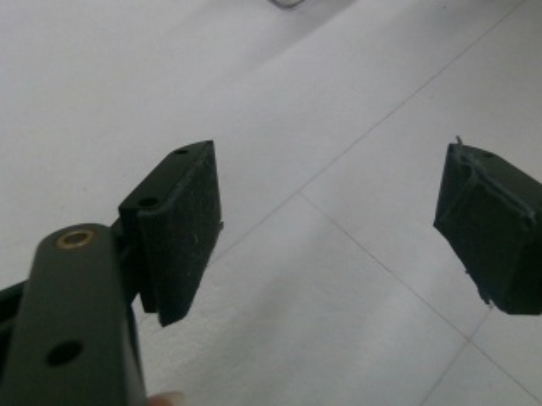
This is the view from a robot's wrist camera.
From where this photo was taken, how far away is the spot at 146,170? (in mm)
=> Close to 181 millimetres.
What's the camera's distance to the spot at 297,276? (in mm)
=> 151 millimetres from the camera.
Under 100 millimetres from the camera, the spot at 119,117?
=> No
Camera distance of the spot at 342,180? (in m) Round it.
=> Depth: 0.17 metres.
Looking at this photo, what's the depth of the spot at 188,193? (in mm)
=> Estimated at 91 millimetres.
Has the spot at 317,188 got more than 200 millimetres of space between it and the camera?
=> No
